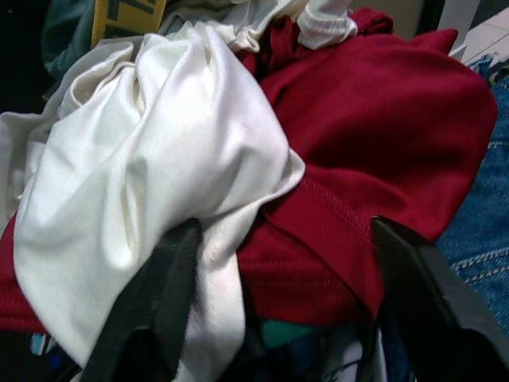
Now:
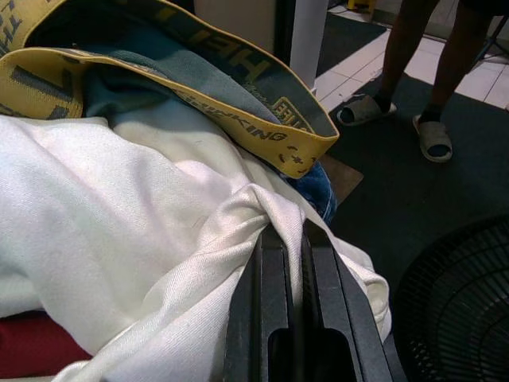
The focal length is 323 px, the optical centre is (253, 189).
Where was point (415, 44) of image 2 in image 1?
out of view
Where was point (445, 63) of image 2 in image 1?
out of view
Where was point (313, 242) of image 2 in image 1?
on the gripper
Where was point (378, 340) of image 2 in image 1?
on the gripper
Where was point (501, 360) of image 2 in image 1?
out of view
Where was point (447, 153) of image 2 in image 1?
out of view
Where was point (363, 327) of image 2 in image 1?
on the gripper
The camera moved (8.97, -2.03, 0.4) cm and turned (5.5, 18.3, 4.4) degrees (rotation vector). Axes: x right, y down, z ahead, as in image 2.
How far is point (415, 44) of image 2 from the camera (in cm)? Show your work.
In image 1: out of view, so can't triangulate
Depth by eye: about 102.5 cm
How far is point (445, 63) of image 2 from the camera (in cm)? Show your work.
In image 1: out of view, so can't triangulate
Depth by eye: about 99.7 cm
